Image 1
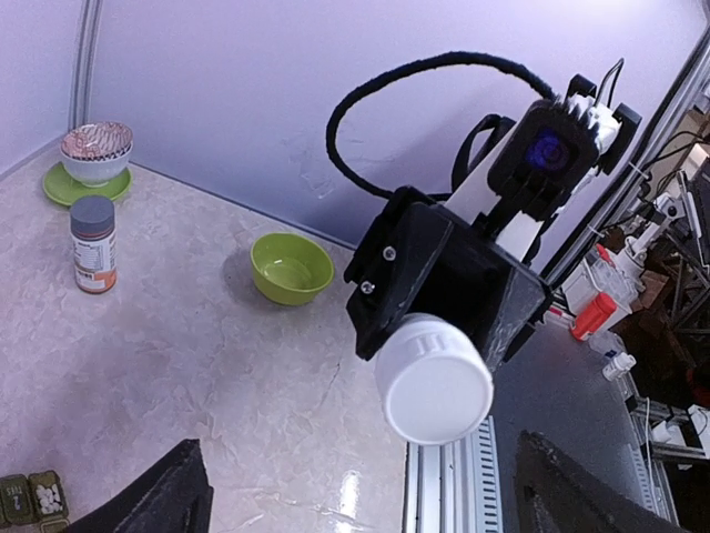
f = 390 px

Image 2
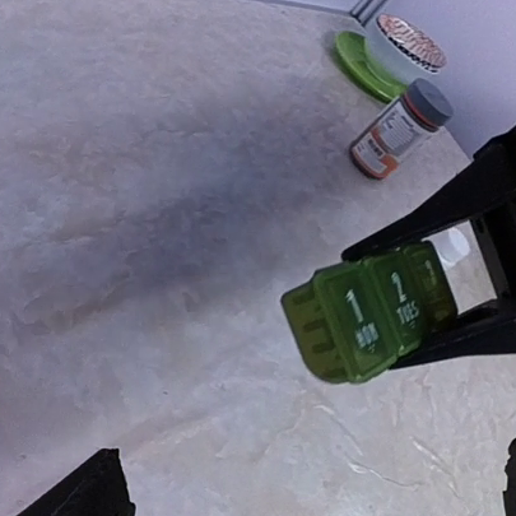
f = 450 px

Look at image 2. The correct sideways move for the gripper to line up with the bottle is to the right.
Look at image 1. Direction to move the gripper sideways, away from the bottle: right.
